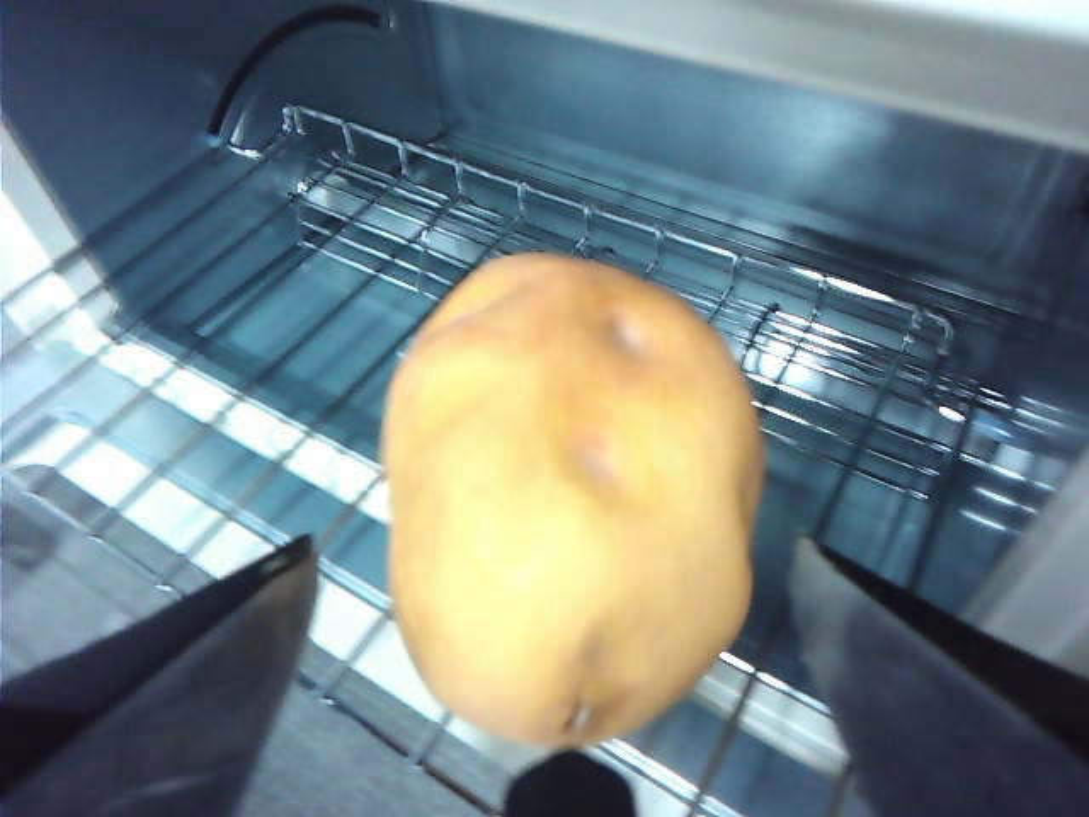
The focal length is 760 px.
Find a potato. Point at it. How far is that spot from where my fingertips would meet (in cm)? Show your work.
Where the fingertips would meet: pixel (557, 554), depth ≈ 13.4 cm
Potato: pixel (575, 497), depth ≈ 10.9 cm
Forward = object depth - fingertip depth = 10.9 - 13.4 = -2.5 cm
Right of the fingertips ≈ 0.3 cm
Down from the fingertips ≈ -1.3 cm
Straight-line distance = √(forward² + right² + down²) = √((-2.5)² + 0.3² + (-1.3)²) = 2.8 cm
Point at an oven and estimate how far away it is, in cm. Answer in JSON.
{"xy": [713, 119], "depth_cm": 30.3}
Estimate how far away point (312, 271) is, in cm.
30.9
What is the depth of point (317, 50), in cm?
29.9
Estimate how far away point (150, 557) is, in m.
0.251
